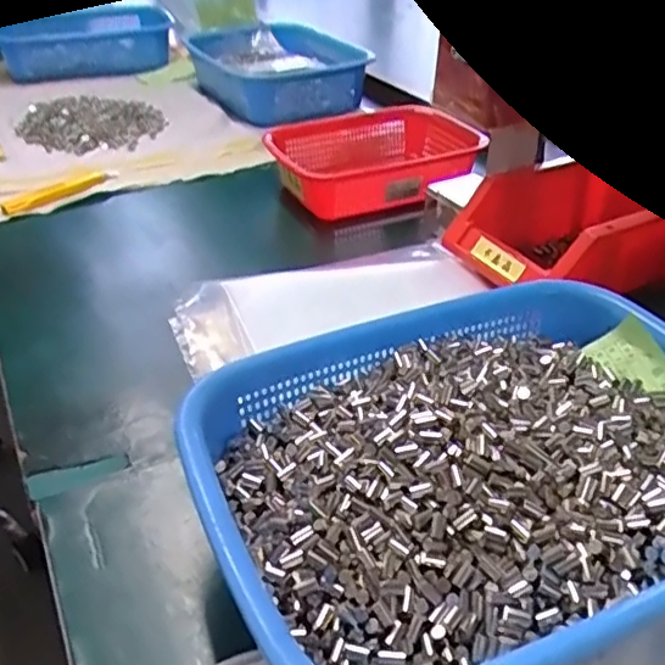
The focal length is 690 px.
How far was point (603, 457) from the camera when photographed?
33.9cm

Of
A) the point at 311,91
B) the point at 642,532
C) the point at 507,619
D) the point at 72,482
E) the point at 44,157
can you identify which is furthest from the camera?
the point at 311,91

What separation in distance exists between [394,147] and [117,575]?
0.610 metres

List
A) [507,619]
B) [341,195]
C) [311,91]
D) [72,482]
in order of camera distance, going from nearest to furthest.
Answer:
[507,619] → [72,482] → [341,195] → [311,91]

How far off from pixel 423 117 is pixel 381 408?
0.513 meters

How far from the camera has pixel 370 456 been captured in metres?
0.334

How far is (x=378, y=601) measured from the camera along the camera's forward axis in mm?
284

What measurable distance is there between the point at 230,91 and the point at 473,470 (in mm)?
722

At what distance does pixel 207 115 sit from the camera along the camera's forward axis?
3.008 feet

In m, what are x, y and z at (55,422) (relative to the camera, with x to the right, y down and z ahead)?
(-0.175, 0.057, 0.437)

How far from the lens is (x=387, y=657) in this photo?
273 millimetres

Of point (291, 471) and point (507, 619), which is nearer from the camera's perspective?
point (507, 619)

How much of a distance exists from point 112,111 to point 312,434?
0.685 m

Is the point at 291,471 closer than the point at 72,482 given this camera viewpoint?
Yes

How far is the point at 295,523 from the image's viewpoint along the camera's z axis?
1.030ft

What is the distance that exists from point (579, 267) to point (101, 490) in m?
0.349

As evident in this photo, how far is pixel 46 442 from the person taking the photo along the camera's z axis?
42.9 centimetres

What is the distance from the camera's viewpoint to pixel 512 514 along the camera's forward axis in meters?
0.306

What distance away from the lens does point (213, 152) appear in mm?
808

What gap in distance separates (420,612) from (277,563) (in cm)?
6.5

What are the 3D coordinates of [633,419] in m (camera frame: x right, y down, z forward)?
(0.160, 0.046, 0.367)

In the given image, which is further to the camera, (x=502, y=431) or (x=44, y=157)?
(x=44, y=157)

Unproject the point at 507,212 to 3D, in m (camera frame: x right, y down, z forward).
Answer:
(0.146, -0.100, 0.578)
